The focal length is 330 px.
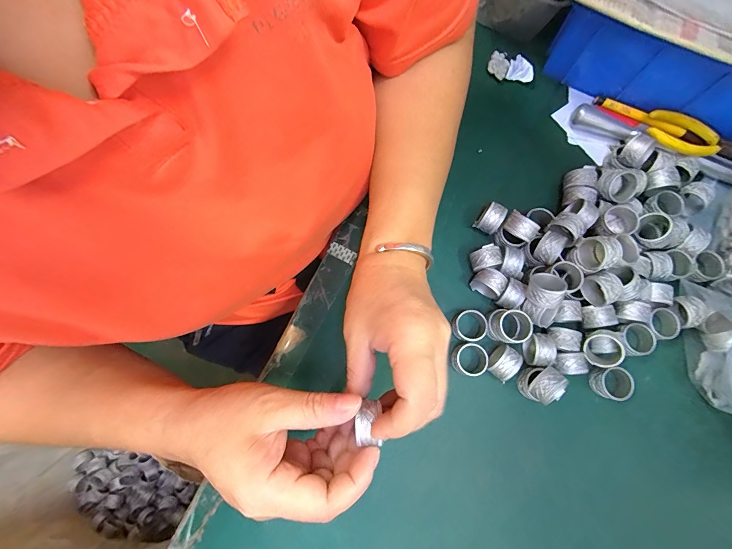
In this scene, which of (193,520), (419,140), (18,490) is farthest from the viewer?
(18,490)

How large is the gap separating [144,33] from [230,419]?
0.599ft

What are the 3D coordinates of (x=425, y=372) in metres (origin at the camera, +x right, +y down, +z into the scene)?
(0.032, 0.052, 0.178)

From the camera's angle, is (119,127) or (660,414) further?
(660,414)

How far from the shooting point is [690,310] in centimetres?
28.2

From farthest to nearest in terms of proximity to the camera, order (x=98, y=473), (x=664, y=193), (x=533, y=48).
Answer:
1. (x=98, y=473)
2. (x=533, y=48)
3. (x=664, y=193)

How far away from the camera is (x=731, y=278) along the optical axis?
294mm

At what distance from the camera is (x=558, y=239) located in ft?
0.94

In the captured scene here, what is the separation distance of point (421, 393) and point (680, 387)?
277 mm

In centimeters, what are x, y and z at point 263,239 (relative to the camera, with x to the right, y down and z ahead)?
(-6.6, -2.3, 21.7)

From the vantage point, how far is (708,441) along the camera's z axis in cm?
28.4

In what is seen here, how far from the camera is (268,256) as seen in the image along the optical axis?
22.9 centimetres

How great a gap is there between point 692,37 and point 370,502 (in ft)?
1.48

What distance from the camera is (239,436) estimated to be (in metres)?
0.19

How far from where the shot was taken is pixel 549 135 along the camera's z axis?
0.35 meters

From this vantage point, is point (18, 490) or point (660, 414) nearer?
point (660, 414)

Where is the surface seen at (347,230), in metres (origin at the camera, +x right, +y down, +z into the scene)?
(-0.018, -0.043, 0.328)

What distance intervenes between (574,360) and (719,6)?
30.9 centimetres

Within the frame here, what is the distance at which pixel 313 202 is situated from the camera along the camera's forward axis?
22.4cm

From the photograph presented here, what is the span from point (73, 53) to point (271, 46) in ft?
0.23

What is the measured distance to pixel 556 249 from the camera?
0.934 ft

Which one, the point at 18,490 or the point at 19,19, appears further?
the point at 18,490

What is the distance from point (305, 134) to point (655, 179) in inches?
13.12
